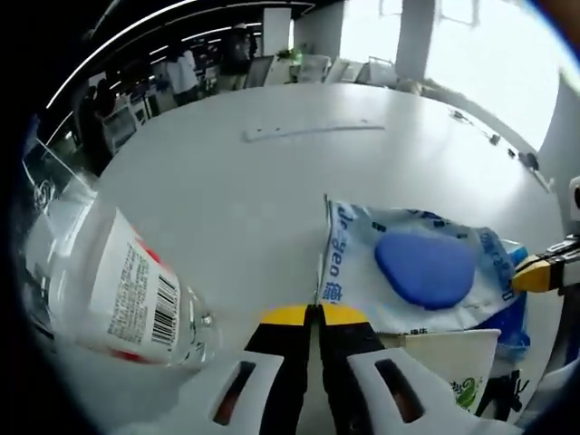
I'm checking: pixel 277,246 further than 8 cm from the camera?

Yes

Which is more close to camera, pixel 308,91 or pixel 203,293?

Pixel 203,293

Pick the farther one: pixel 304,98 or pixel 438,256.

Pixel 304,98

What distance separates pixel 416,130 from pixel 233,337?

53.4 cm

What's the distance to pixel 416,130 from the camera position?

39.1 cm

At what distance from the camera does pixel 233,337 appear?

11.4 cm

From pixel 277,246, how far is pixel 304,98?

53.0 cm

